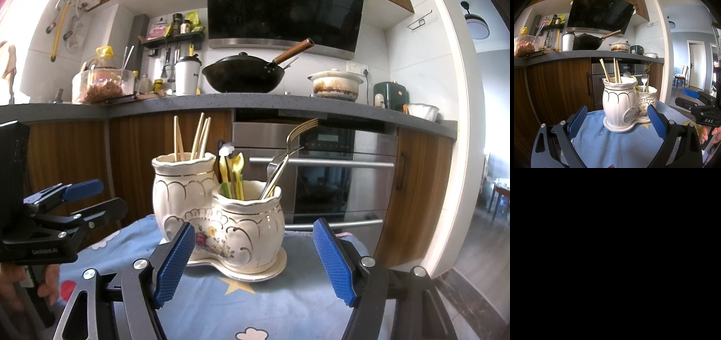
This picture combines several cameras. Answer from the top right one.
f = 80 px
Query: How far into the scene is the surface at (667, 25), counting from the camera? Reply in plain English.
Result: The surface at (667, 25) has a depth from the camera of 32.8 inches.
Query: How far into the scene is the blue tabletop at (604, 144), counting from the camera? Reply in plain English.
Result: The blue tabletop at (604, 144) has a depth from the camera of 6.1 inches.
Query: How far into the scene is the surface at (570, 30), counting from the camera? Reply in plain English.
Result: The surface at (570, 30) has a depth from the camera of 28.2 inches.
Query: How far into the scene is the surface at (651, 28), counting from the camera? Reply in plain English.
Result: The surface at (651, 28) has a depth from the camera of 39.8 inches.
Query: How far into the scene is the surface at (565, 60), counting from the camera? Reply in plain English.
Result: The surface at (565, 60) has a depth from the camera of 15.2 inches.
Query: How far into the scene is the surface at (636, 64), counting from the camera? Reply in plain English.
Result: The surface at (636, 64) has a depth from the camera of 28.0 inches.
